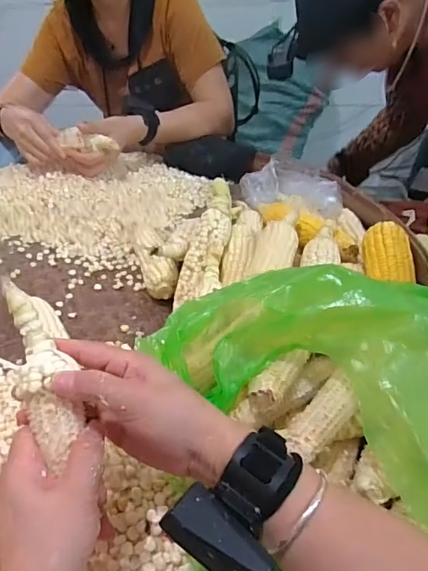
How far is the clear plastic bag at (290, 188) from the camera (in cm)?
81.7
